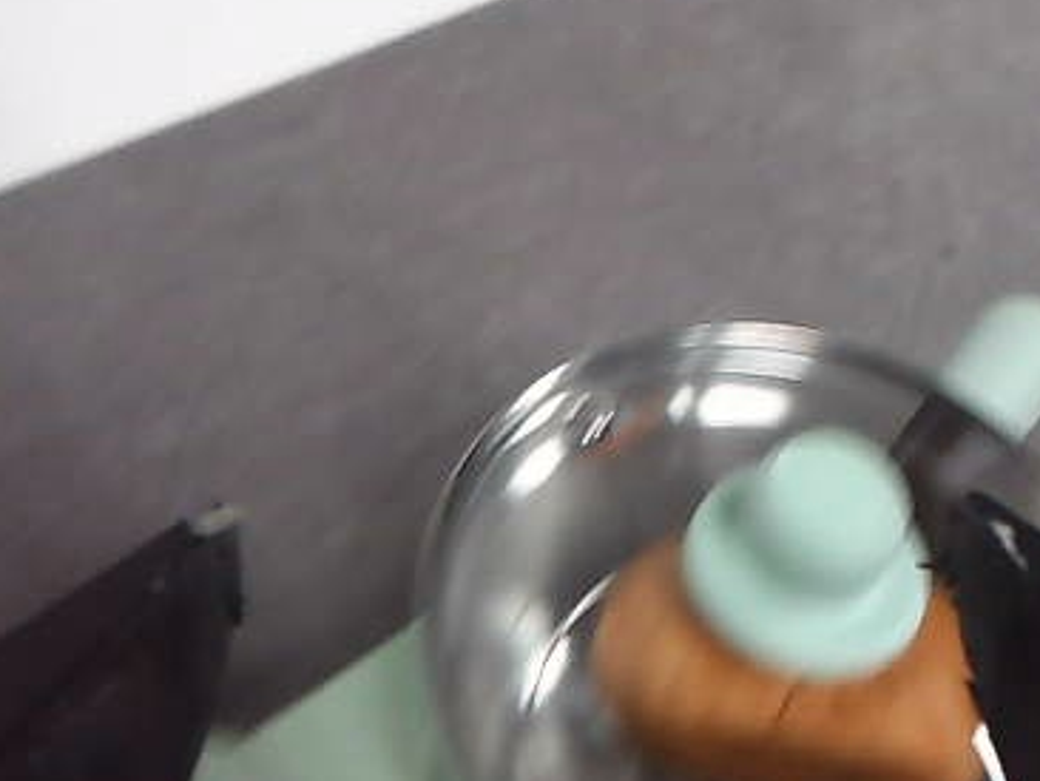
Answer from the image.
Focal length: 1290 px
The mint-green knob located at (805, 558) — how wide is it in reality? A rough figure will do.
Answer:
Maybe 4 centimetres.
